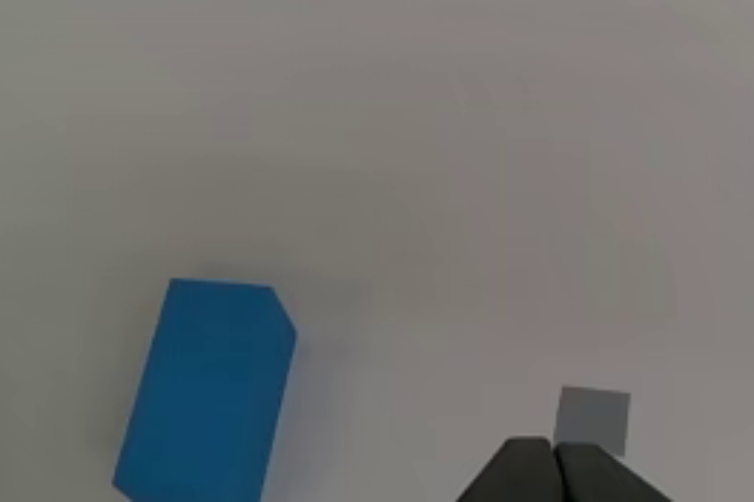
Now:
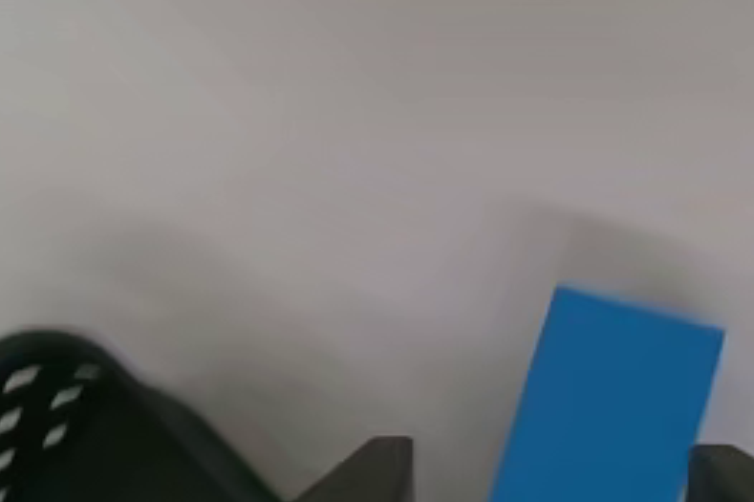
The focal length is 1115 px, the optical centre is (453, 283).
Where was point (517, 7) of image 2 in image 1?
[152, 142]
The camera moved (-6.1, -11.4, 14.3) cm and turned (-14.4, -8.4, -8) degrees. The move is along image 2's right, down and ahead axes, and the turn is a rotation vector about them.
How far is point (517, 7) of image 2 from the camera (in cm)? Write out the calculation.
In image 1: (152, 142)
Lens distortion: small
Corrected for the turn = (152, 142) rotated by (14.4, 8.4, 8) degrees = (351, -182)
Disparity in y = -182 - 7 = -189 px
Pixels from centre = -182 - 283 = -465 px
Depth = (focal length · move down - pixels from centre · move ahead) / disparity = (1115 · (-11.4) - (-465) · 14.3) / (-189) = (-12711 - (-6649.5)) / (-189) = -6061.5 / (-189) = 32.1 cm
